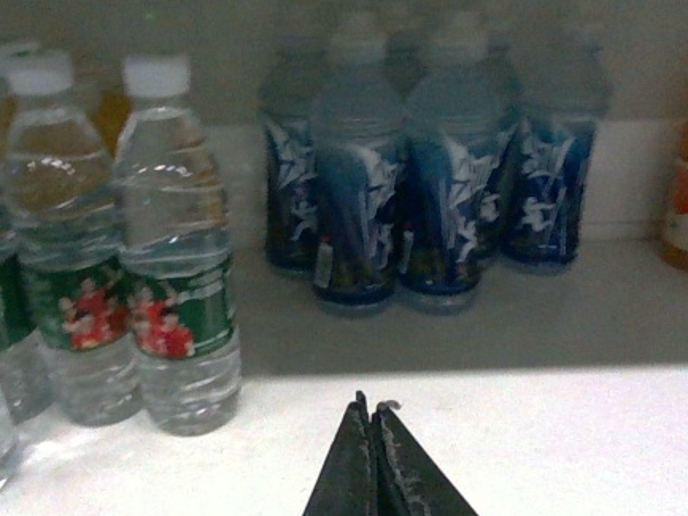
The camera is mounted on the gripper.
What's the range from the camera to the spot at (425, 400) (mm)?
Its depth is about 430mm.
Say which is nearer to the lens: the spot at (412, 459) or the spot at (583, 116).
Looks like the spot at (412, 459).
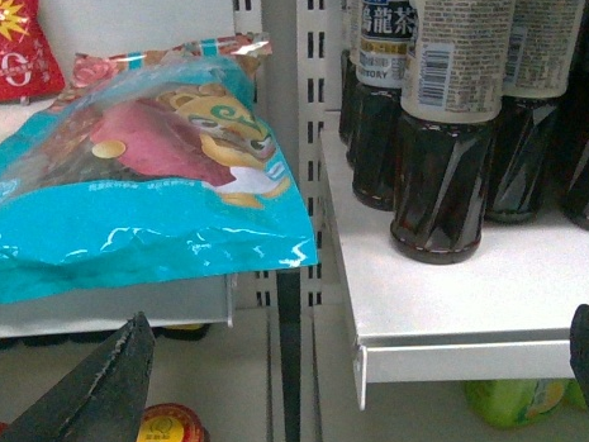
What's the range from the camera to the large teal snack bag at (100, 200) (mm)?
Its depth is about 244mm.
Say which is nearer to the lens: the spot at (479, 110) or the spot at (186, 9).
Looks like the spot at (479, 110).
